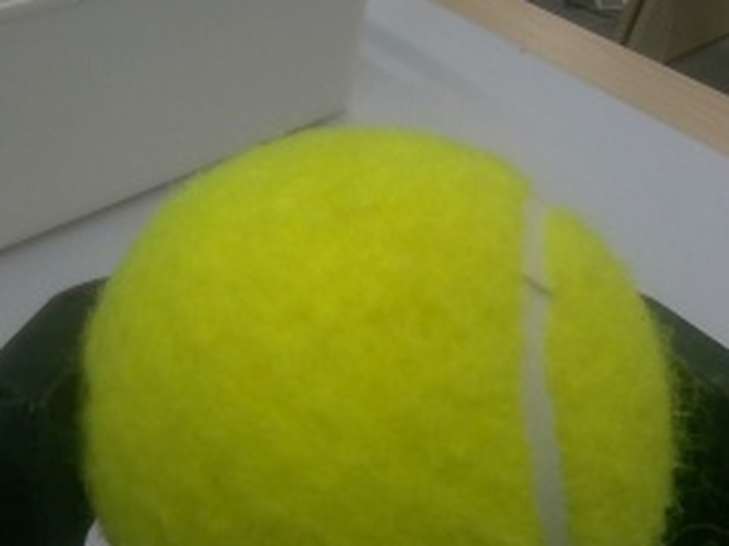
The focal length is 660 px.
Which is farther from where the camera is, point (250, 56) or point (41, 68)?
point (250, 56)

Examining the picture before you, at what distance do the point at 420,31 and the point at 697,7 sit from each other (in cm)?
160.7

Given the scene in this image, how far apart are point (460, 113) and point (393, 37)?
0.08 metres

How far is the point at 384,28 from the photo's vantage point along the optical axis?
0.39 metres

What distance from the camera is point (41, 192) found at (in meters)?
0.23

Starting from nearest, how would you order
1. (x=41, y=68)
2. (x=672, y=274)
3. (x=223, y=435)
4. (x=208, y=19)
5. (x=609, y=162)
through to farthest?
1. (x=223, y=435)
2. (x=41, y=68)
3. (x=208, y=19)
4. (x=672, y=274)
5. (x=609, y=162)

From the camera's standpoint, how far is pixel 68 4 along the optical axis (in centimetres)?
19.8

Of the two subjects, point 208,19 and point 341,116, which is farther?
point 341,116

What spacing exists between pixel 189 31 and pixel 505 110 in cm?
17.5

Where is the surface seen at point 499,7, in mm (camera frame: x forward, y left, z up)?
(488, -95, 191)

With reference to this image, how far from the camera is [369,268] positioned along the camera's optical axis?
0.159 ft

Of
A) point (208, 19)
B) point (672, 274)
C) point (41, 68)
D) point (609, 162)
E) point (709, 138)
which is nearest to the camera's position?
point (41, 68)

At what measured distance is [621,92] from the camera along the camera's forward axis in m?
0.42

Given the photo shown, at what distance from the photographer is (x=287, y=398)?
0.05 meters

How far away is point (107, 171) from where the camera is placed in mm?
248

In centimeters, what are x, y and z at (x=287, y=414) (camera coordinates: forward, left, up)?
(4.6, 0.6, -1.0)

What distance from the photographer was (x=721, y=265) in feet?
0.93

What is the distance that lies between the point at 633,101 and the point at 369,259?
40.6 cm

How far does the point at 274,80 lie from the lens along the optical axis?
27.8cm

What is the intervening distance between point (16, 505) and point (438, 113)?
0.999ft

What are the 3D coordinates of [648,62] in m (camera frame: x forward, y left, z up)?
(0.446, -0.180, 0.136)

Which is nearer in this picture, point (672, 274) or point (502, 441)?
point (502, 441)
